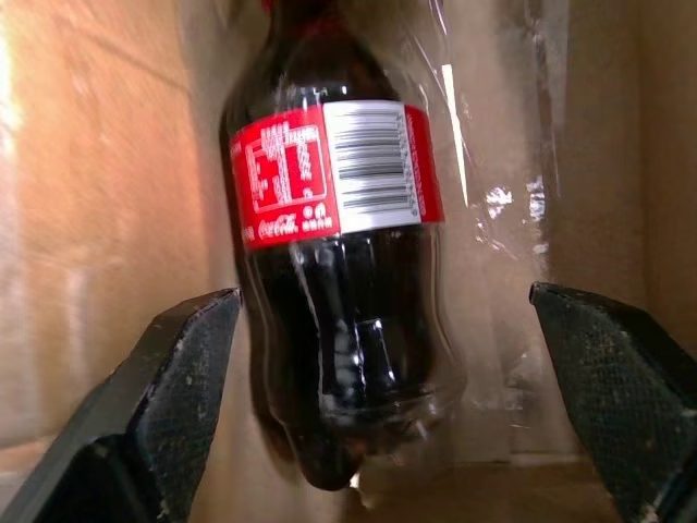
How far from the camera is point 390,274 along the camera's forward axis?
105 mm

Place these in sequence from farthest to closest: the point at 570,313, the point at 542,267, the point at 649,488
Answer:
1. the point at 542,267
2. the point at 570,313
3. the point at 649,488

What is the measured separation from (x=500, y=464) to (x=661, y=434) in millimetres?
91

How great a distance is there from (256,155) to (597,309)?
8.1 centimetres

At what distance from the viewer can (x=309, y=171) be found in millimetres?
102

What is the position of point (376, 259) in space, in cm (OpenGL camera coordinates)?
(0.8, 0.1, -10.4)

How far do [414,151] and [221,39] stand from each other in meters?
0.067

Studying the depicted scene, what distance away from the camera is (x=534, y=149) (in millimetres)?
150

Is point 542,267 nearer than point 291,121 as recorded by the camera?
No

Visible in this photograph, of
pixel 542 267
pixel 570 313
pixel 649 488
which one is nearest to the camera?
pixel 649 488

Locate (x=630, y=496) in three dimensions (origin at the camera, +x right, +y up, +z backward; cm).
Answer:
(4.7, -3.8, -7.1)

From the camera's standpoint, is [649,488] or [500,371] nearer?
[649,488]

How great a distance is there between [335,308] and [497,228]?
0.079 meters

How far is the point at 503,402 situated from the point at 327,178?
0.101m

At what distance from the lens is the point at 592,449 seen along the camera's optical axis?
8.1 cm

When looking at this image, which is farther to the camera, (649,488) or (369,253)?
(369,253)

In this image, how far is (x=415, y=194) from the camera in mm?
108

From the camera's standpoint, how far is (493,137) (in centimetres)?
15.2

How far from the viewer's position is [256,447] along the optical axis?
11.7cm

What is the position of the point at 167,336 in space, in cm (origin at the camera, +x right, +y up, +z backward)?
(-3.0, -1.2, -7.3)

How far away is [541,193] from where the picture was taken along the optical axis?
0.150 meters

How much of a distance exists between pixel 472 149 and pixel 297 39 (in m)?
0.073

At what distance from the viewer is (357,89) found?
0.358 ft
